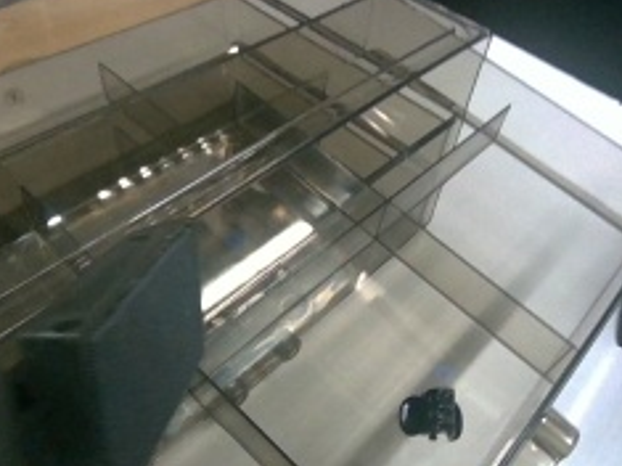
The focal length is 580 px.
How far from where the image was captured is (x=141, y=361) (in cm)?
7.8

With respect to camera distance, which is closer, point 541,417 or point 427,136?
point 541,417

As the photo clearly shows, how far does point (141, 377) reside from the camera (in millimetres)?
78

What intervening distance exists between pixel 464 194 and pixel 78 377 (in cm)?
25.4

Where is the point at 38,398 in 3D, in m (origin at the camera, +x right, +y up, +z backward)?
(-0.031, -0.019, -0.069)

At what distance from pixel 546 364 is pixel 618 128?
25.5 centimetres

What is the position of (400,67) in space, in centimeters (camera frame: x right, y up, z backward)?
(2.9, 5.3, -18.1)

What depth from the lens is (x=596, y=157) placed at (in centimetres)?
19.1

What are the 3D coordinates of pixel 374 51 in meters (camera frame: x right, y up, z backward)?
(0.026, 0.072, -0.226)

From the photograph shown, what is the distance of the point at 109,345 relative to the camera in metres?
0.07

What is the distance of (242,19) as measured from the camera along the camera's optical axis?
27.6 centimetres

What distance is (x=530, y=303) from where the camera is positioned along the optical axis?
0.828 ft

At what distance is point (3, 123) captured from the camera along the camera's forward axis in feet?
0.75

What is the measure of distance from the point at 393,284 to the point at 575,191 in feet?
0.29

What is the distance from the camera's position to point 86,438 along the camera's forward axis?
70mm

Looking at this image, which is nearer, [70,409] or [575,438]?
[70,409]

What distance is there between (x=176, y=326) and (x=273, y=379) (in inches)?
5.39

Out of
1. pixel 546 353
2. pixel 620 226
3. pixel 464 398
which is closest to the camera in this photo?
pixel 546 353

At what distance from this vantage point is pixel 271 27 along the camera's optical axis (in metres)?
0.27

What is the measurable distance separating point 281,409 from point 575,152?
0.14 meters

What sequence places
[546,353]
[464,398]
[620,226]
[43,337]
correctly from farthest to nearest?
[464,398] → [620,226] → [546,353] → [43,337]

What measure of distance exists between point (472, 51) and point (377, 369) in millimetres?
125
